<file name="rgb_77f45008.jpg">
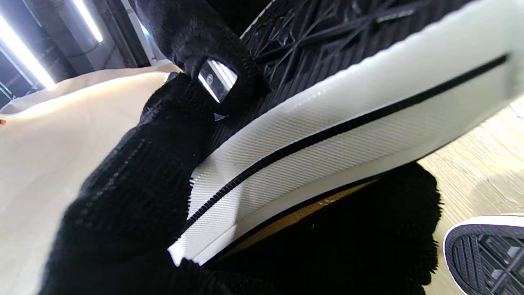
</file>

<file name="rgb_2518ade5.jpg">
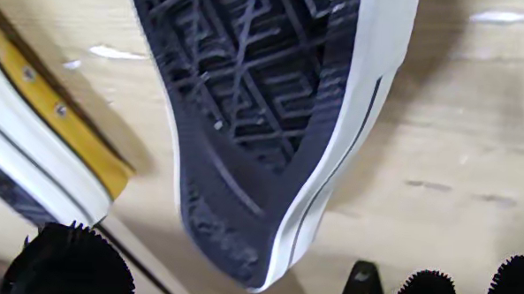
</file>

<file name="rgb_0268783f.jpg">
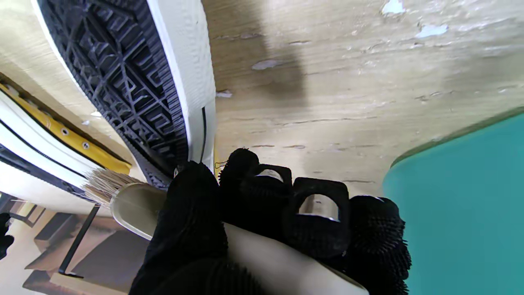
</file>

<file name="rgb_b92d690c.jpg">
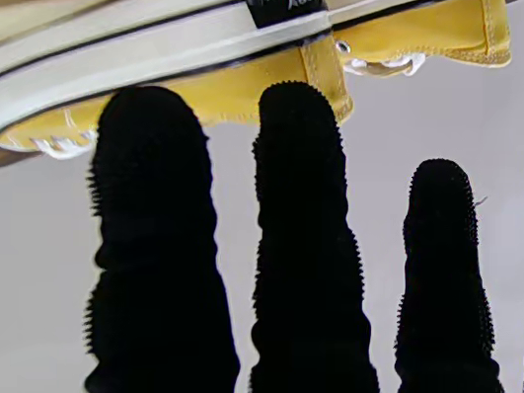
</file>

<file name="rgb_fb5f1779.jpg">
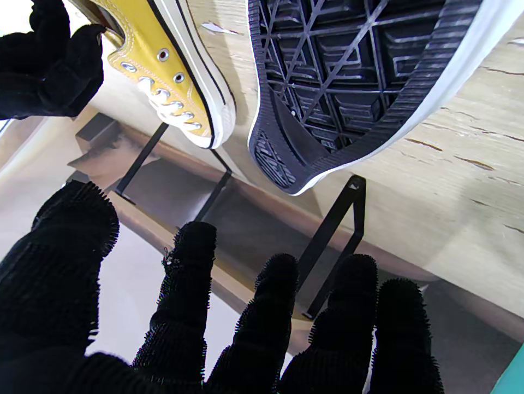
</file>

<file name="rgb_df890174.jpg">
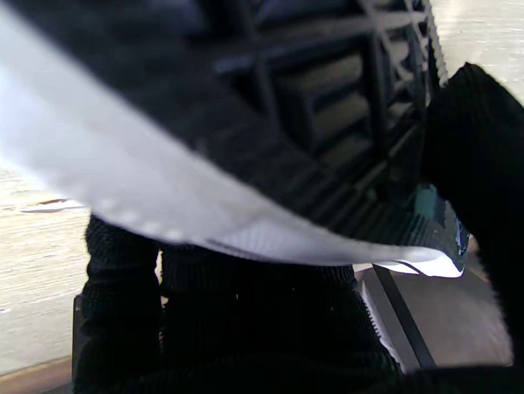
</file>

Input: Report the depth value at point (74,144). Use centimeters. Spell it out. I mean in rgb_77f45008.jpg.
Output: sixty-two centimetres
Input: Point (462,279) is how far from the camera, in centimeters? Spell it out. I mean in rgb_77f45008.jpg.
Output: sixteen centimetres
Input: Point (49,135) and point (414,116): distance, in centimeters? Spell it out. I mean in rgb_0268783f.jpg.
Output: thirty-two centimetres
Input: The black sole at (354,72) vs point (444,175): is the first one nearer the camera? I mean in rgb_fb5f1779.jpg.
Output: yes
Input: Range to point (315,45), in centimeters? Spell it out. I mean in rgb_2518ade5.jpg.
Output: twelve centimetres
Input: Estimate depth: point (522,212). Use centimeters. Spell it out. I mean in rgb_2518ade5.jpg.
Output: twenty centimetres
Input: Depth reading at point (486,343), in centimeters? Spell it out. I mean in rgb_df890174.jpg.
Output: fifty-one centimetres
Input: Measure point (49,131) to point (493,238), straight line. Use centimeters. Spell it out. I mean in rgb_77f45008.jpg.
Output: ninety-one centimetres
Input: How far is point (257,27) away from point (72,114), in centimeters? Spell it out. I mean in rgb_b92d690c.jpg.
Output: nine centimetres
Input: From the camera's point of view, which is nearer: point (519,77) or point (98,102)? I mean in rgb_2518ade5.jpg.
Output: point (519,77)
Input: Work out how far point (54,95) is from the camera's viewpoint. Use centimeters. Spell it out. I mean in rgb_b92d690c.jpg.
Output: twenty-three centimetres
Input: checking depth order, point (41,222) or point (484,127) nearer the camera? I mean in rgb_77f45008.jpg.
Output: point (484,127)
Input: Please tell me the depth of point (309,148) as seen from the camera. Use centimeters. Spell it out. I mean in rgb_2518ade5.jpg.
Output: fourteen centimetres
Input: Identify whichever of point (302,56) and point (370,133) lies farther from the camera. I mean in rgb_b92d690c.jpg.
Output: point (370,133)
